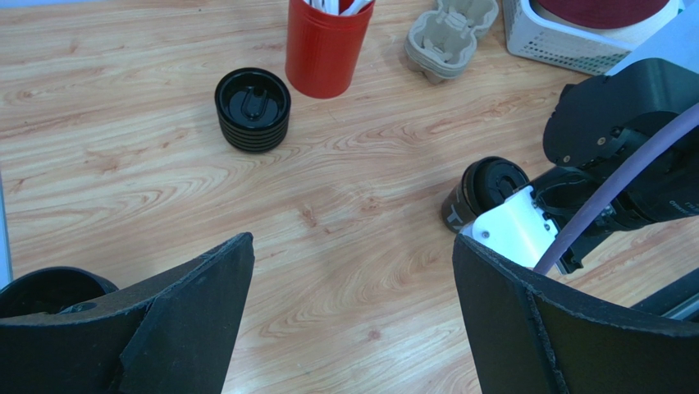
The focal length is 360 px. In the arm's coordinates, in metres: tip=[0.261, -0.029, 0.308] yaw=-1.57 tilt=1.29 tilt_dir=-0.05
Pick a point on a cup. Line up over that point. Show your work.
Cup: pixel (323, 34)
Going straight down, the gripper lands at: (307, 314)
Error right in the image ≈ -0.009 m, ignoring height (the point only appears right of the landing spot because of the viewpoint)
Error up in the image ≈ 0.313 m
Image right, in the arm's axes = (cos(yaw), sin(yaw)) = (cos(-1.57), sin(-1.57)) = (0.001, -1.000)
Image up, in the arm's axes = (-sin(yaw), cos(yaw)) = (1.000, 0.001)
Move = error right × image right + error up × image up = -0.009 × (0.001, -1.000) + 0.313 × (1.000, 0.001) = (0.313, 0.009) m
Target = tip + move = (0.261, -0.029) + (0.313, 0.009) = (0.574, -0.020) m
Distance to move = √(0.313² + 0.009²) = 0.313 m
Lined up before the move (within 0.02 m)? 0.313 ≥ 0.02, so no
